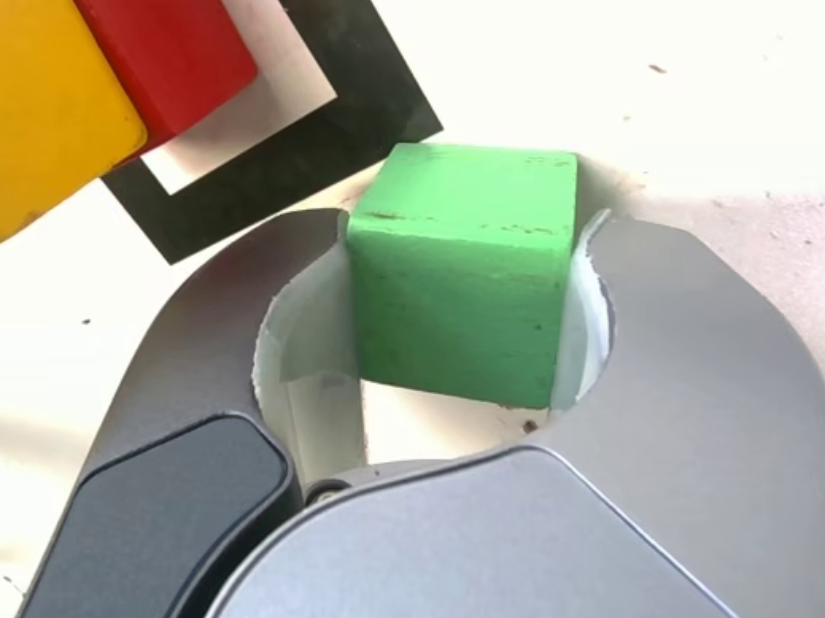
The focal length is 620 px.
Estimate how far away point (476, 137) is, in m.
0.139
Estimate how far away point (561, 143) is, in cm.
13.4
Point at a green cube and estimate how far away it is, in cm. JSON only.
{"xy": [464, 275], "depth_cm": 10.9}
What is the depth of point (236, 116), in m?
0.156
